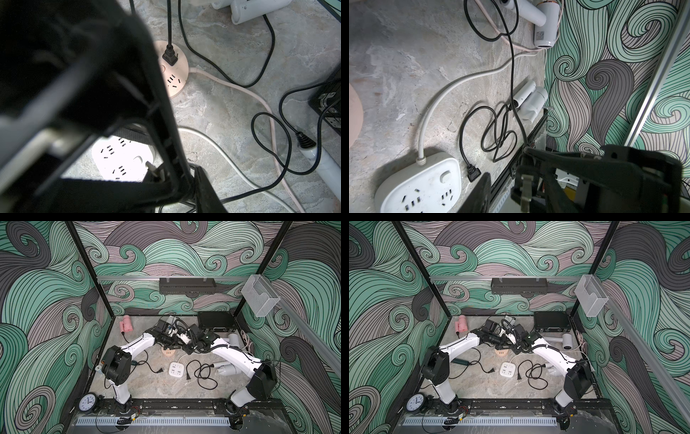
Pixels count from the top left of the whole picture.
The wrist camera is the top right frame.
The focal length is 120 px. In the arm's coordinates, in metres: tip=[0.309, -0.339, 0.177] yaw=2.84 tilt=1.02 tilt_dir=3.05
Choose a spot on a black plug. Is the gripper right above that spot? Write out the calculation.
Black plug: pixel (524, 181)
Going straight down, the gripper lands at: (427, 129)
Error right in the picture ~ 0.000 m
Error up in the picture ~ -0.001 m
Picture right, in the arm's axes = (cos(yaw), sin(yaw)) = (cos(2.84), sin(2.84)) = (-0.955, 0.297)
Picture up, in the arm's axes = (-sin(yaw), cos(yaw)) = (-0.297, -0.955)
Move = error right * picture right + error up * picture up = 0.000 * (-0.955, 0.297) + (-0.001) * (-0.297, -0.955) = (0.000, 0.001) m
Goal = tip + move = (0.309, -0.339) + (0.000, 0.001) = (0.309, -0.338) m
Length of the move = sqrt(0.000**2 + 0.001**2) = 0.001 m
Lined up (within 0.02 m)? 0.001 < 0.02, so yes
